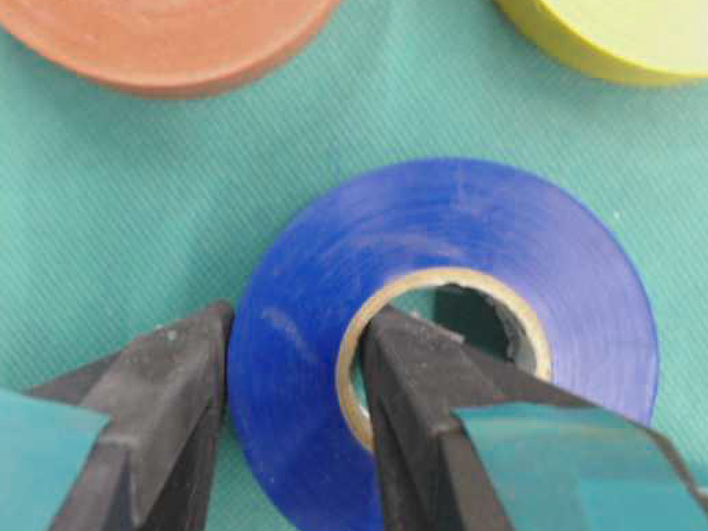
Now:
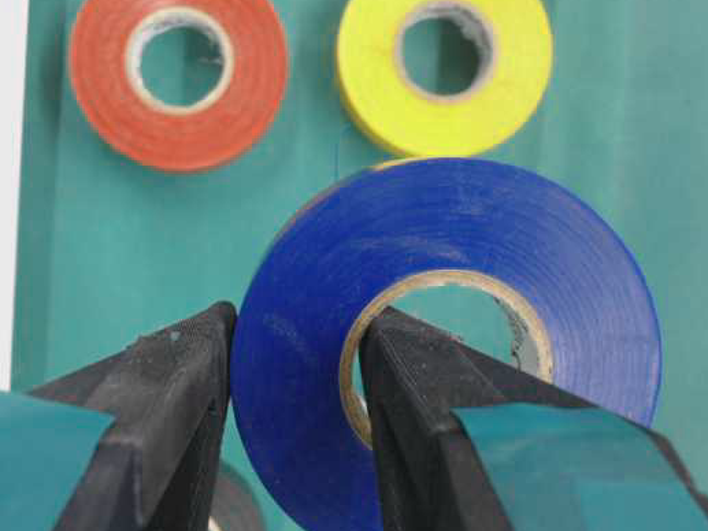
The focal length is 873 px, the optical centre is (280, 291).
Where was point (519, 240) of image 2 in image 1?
moved
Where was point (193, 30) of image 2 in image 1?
out of view
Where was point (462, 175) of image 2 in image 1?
moved
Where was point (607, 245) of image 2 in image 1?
moved
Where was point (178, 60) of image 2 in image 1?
out of view
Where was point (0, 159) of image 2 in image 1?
out of view
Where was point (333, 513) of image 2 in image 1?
moved
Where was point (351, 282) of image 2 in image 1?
moved
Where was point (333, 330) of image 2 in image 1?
moved
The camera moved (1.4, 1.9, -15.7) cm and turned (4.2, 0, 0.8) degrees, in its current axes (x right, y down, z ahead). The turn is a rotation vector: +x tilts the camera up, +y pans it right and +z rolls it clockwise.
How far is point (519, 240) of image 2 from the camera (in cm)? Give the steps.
Same point in image 1: it moved, so can't triangulate
Depth by eye ~ 13.4 cm
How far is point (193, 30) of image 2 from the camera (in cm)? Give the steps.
Same point in image 1: out of view, so can't triangulate
Depth by eye ~ 32.3 cm
